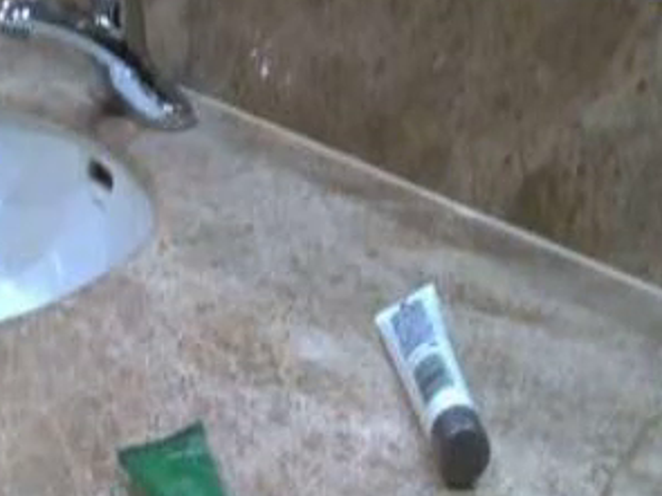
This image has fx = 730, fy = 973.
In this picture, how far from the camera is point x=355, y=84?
0.587m
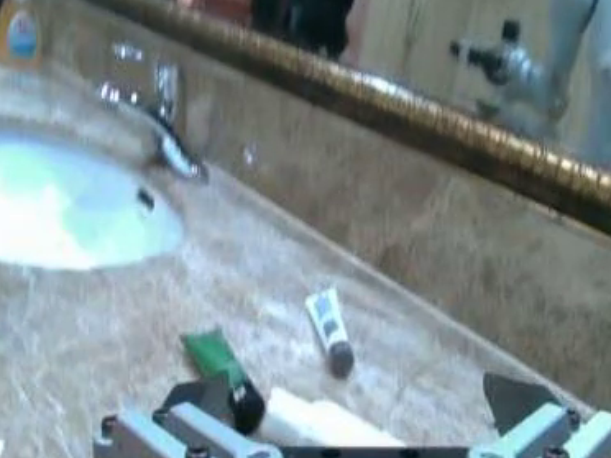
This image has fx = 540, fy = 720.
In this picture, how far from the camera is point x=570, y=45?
1.298m
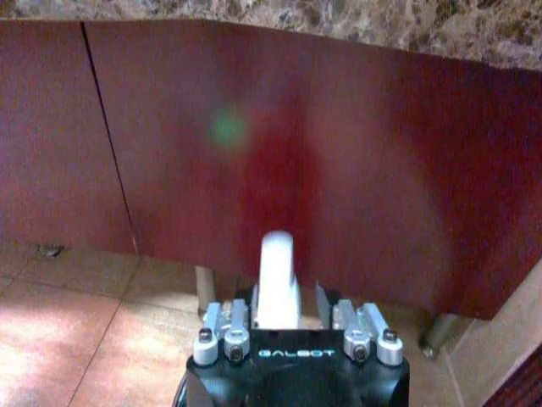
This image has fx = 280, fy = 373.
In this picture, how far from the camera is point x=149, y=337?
0.696m
